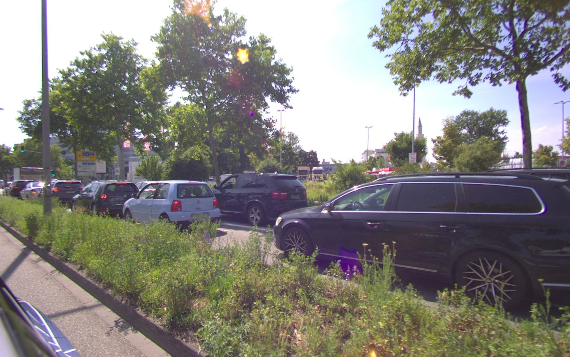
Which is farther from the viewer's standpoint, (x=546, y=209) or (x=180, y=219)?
(x=180, y=219)

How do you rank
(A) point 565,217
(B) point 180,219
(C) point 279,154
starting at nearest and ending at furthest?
(A) point 565,217 < (B) point 180,219 < (C) point 279,154

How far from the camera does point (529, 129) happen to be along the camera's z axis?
28.2ft

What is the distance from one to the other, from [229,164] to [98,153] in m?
37.6

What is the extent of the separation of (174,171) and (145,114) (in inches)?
331

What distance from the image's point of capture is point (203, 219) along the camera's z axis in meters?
8.04

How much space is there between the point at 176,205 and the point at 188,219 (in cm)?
50

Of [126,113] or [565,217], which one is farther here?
[126,113]

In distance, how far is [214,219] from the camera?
27.0ft

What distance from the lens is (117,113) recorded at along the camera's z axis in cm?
2534

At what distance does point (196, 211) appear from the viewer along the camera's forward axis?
26.3 ft

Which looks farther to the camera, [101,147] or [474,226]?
[101,147]

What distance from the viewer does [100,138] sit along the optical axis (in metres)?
36.3

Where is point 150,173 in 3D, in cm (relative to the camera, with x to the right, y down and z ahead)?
(-1802, -54, 4087)

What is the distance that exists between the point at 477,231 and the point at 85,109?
2951 cm

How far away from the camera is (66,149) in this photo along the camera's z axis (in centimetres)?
3721

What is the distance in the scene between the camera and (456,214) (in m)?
3.56

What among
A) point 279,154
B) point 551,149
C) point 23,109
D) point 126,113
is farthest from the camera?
point 551,149

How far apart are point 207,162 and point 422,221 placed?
34038mm

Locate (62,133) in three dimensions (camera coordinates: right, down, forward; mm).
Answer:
(-25674, -5008, 34882)

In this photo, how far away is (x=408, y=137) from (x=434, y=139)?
15208mm

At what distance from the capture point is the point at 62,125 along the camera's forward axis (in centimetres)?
3394

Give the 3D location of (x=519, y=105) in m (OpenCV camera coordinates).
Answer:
(7.04, -2.06, 8.71)
